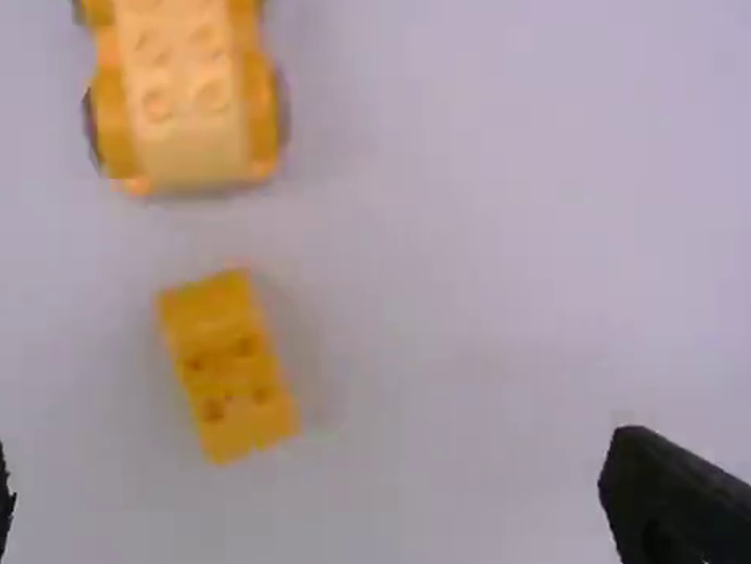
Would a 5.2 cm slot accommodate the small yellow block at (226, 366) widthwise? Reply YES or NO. YES.
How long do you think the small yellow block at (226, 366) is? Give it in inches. I'd say 2.3 in.
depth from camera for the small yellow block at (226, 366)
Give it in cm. 20.2 cm.
